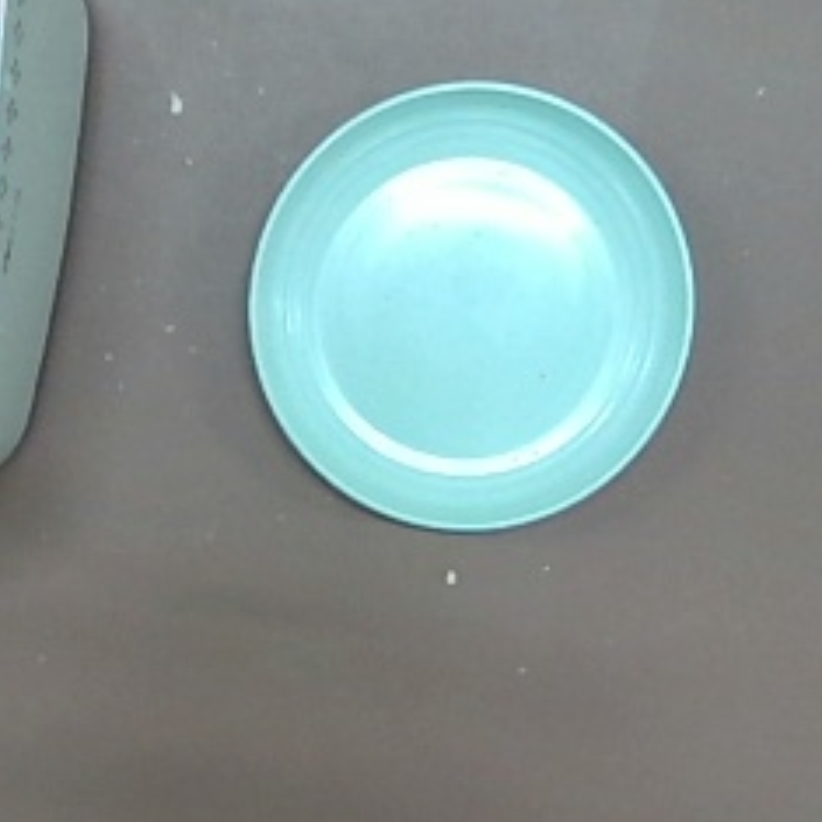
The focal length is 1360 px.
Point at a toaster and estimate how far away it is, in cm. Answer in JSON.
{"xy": [8, 145], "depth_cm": 47.7}
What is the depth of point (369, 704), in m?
0.664
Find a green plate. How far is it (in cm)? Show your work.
Pixel: (473, 306)
Endpoints: (311, 468), (632, 147)
Size in the image = sqrt((632 - 311)^2 + (468 - 147)^2) = 454 px
Actual size: about 20.0 cm
Distance = focal length * actual size / size in the image = 1360 * 20.0 / 454 = 59.9 cm
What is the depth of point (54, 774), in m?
0.672
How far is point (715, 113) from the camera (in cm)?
60.8
